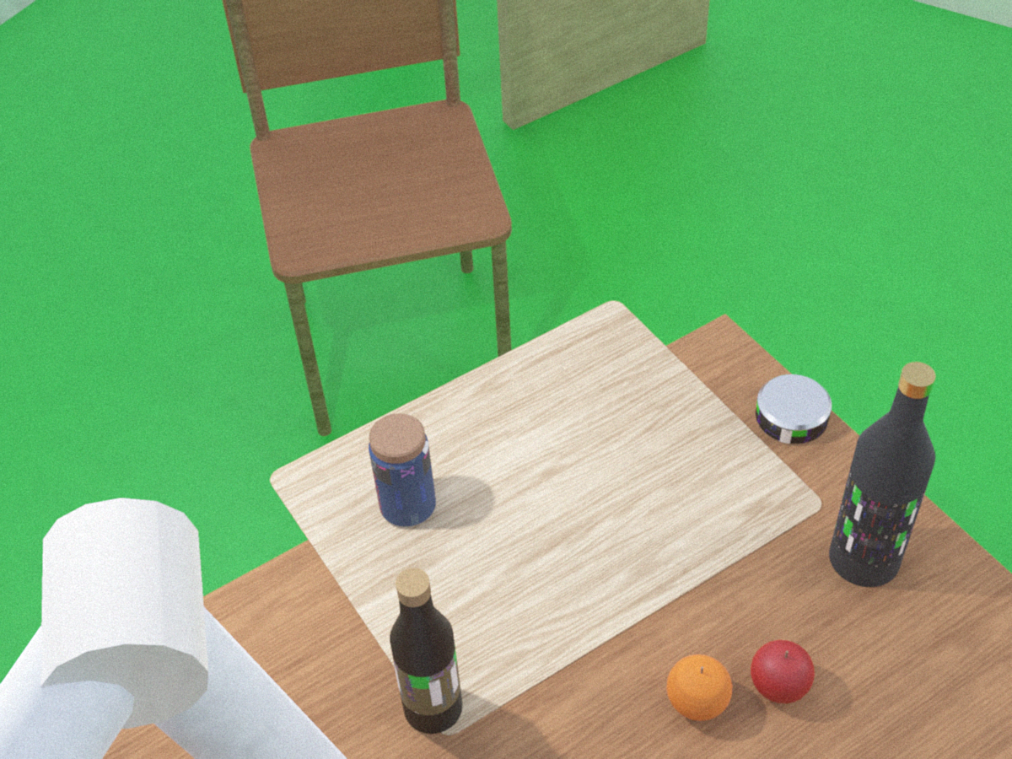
Of the bottle at pixel (885, 486) and the can at pixel (793, 409), the more distant from the viewpoint is the can.
The direct distance between the jar at pixel (402, 470) and point (395, 444) works out to 0.03 meters.
The estimated depth of point (773, 351) from the camera is 2.81 meters.
From the viewpoint of this photo, the jar at pixel (402, 470) is 1.41 meters away.
Seen from the camera, point (582, 159) lies at a depth of 3.24 meters.
The z-distance from the camera to point (772, 384) is 1.57 meters.
The bottle at pixel (885, 486) and the can at pixel (793, 409) sit about 0.26 meters from each other.
